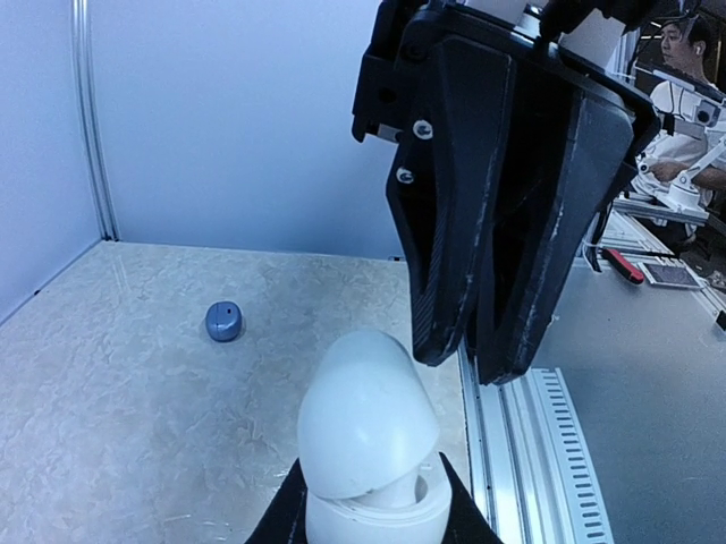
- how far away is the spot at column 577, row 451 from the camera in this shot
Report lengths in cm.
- about 33.9cm
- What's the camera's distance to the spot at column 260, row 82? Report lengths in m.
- about 0.625m
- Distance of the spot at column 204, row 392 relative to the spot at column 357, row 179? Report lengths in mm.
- about 449mm
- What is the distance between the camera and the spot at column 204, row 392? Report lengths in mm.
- about 406mm
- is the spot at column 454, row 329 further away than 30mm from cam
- yep
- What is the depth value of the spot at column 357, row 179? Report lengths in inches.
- about 27.5in
